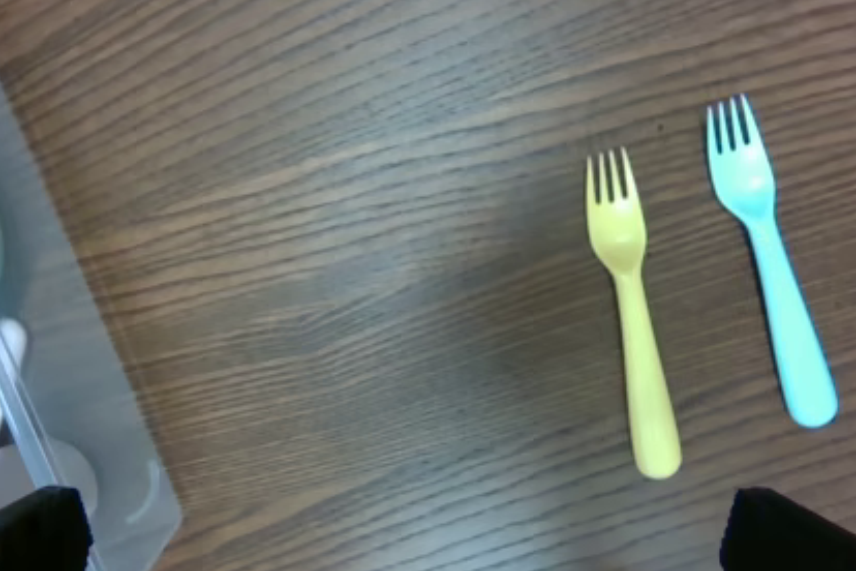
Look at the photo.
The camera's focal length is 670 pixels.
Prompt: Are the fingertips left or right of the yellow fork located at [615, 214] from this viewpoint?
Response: left

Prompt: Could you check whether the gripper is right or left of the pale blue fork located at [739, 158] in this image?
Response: left

